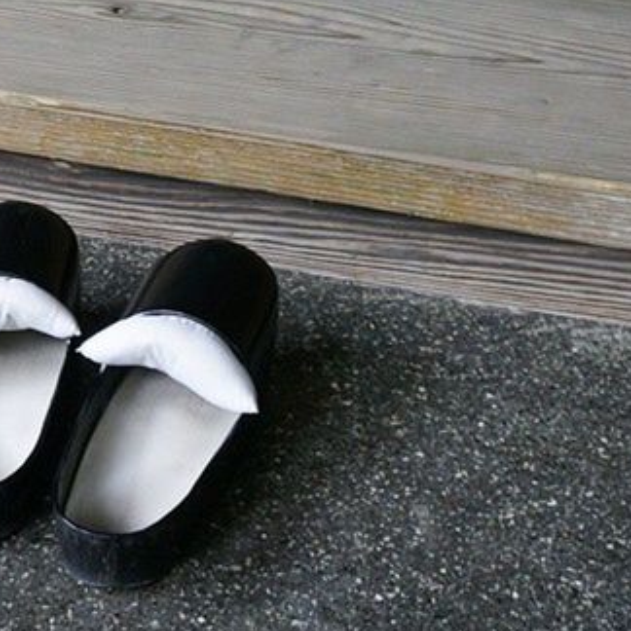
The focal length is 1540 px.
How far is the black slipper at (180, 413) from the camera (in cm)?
120.0
